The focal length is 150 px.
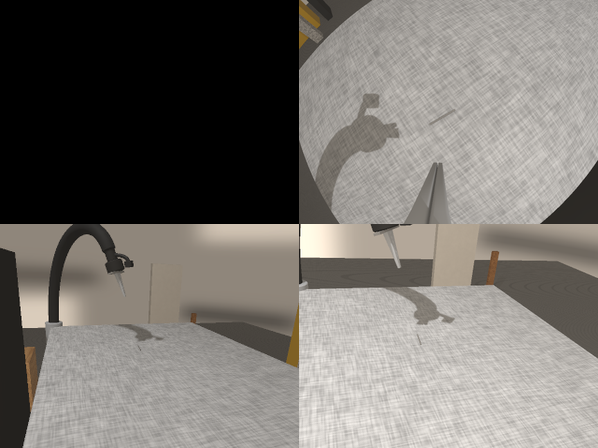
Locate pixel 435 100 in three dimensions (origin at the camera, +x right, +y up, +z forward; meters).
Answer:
(-0.029, 0.025, 0.333)

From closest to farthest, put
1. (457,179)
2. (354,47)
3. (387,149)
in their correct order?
1. (457,179)
2. (387,149)
3. (354,47)

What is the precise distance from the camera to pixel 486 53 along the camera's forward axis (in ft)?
1.12

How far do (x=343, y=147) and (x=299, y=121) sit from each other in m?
0.25

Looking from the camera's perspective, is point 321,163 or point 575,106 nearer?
point 575,106

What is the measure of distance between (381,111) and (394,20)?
274 millimetres

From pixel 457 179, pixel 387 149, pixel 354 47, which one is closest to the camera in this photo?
pixel 457 179

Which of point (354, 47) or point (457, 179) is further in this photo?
point (354, 47)

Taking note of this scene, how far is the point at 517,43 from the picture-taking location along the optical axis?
1.122ft

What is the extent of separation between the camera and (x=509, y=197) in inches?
11.33

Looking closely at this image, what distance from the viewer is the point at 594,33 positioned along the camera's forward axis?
33.4 cm

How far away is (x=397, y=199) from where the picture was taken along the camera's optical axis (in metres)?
0.30

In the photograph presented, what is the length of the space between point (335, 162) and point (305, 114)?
0.22 metres

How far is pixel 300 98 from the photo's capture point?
1.222 ft

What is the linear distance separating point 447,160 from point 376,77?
26.4cm

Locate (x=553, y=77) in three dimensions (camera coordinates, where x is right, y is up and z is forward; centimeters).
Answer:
(26.8, 8.9, 32.2)

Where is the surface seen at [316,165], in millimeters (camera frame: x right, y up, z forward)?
(-405, -164, 330)

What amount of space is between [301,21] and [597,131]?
2805 millimetres

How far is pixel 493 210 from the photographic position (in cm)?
28.6

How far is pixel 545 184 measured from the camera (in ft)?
0.93

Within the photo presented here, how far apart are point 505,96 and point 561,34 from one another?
30.0 centimetres

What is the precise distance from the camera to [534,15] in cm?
35.4
